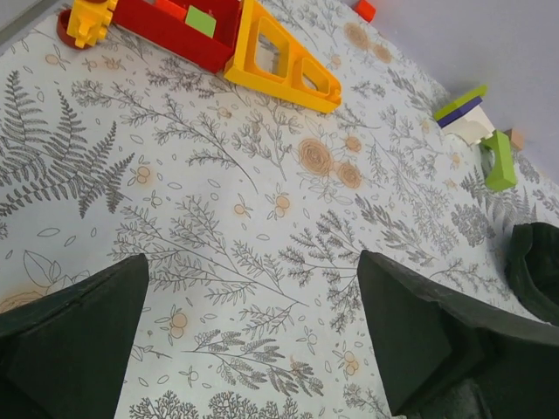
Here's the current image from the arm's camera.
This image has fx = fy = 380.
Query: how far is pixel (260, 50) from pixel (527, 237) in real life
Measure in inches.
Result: I get 13.6 in.
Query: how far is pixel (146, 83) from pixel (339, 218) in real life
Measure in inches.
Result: I get 8.0 in.
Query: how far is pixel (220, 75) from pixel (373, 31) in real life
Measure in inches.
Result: I get 9.9 in.
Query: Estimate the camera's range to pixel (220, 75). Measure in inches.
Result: Depth: 13.3 in.
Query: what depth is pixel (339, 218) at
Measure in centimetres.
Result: About 34.9 cm.
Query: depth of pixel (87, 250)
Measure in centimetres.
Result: About 23.3 cm from the camera.
